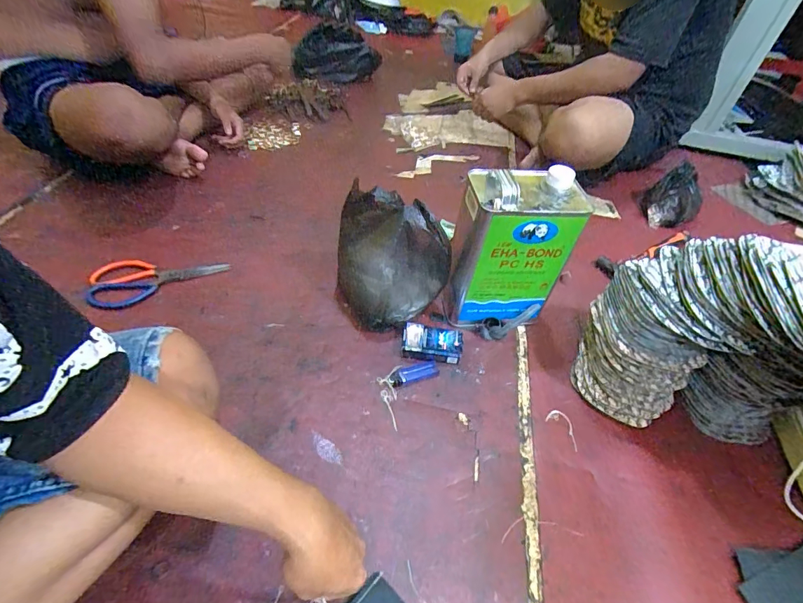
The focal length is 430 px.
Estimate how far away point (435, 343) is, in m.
0.68
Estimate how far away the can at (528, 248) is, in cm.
67.8
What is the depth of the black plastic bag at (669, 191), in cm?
102.3
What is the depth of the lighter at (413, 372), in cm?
65.0
